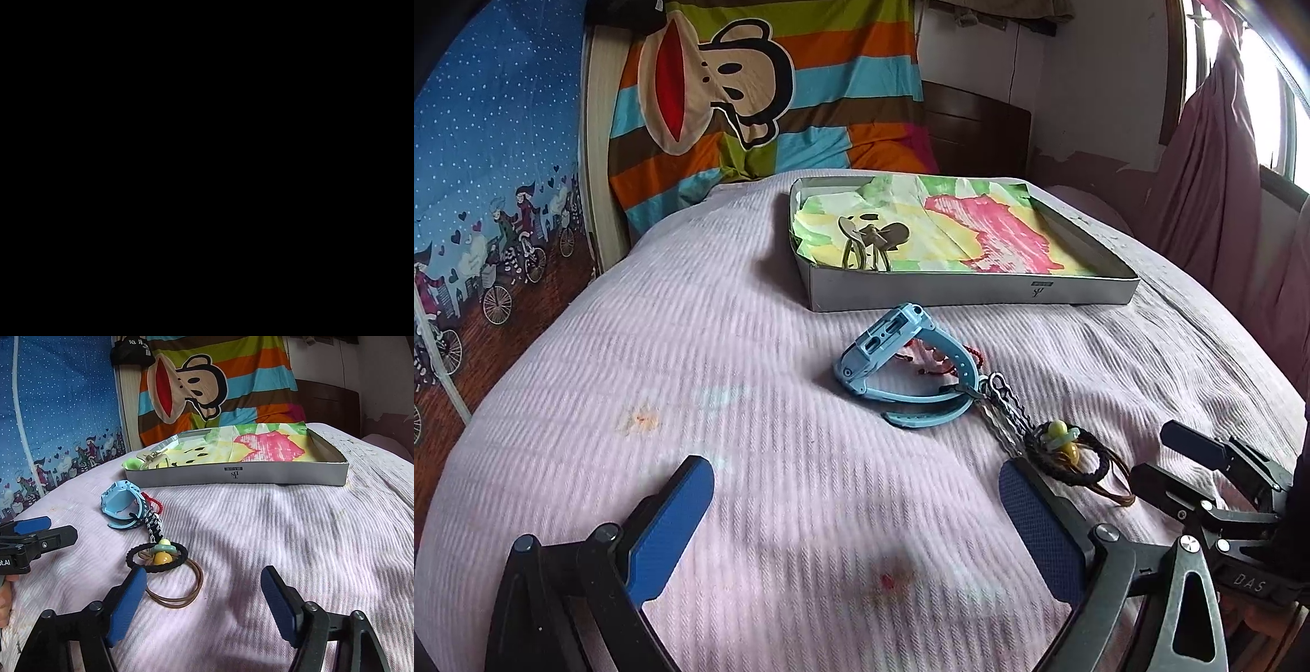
Prompt: From this vantage point, how far off is the shallow grey box at (237, 473) (inches)? Format: JSON
Response: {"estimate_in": 9.4}

Prompt: Is the light blue watch at (123, 504) less than 4 inches out from the lens? Format: JSON
Response: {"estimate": false}

Prompt: Which is nearest the camera out of the spot at pixel (359, 517) and the spot at pixel (130, 390)? Format: JSON
Response: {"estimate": "spot at pixel (359, 517)"}

Prompt: Estimate how far from the lens the spot at pixel (78, 409) is. Measure in inches. Format: JSON
Response: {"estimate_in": 30.3}

Prompt: Looking at this photo, what's the depth of the spot at pixel (203, 666) (inches)? Format: JSON
Response: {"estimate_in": 3.1}

Prompt: I'd like to know the distance between the shallow grey box at (237, 473) and the light blue watch at (123, 504). Measure in inches. Format: JSON
Response: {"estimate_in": 6.1}

